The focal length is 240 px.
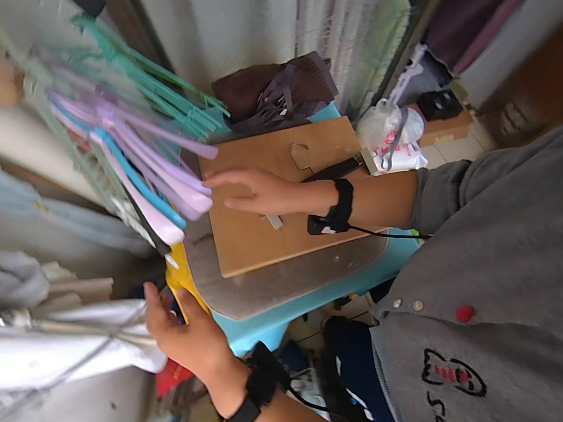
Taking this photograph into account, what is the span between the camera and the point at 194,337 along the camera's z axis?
0.959ft

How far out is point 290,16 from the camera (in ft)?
2.359

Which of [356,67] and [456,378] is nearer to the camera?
[456,378]

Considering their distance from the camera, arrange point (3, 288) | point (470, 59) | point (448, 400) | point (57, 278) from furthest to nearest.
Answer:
point (470, 59) → point (57, 278) → point (3, 288) → point (448, 400)

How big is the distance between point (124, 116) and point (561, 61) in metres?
1.817

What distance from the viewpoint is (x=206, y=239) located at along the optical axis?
0.523 m

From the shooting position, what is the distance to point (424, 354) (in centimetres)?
22.9

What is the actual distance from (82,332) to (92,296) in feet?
0.537

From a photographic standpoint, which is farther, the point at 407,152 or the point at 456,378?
the point at 407,152

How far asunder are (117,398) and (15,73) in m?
0.829

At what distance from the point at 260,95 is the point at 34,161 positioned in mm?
560

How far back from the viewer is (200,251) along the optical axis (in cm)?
51.2

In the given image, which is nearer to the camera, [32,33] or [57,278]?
[32,33]

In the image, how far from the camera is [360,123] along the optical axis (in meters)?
1.112

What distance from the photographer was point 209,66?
75.1 centimetres

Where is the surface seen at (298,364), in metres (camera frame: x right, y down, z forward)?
(0.072, 0.666, 1.029)

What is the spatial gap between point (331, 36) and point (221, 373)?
969mm

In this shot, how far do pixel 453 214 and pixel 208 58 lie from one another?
31.14 inches

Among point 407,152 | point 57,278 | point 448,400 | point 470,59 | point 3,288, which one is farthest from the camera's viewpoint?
point 470,59

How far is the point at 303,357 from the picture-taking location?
108.7 centimetres

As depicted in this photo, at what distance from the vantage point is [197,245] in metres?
0.517

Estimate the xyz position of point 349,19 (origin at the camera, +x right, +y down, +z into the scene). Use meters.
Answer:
(0.221, -0.624, 0.776)

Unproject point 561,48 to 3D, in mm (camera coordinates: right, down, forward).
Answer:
(1258, -732, 1069)
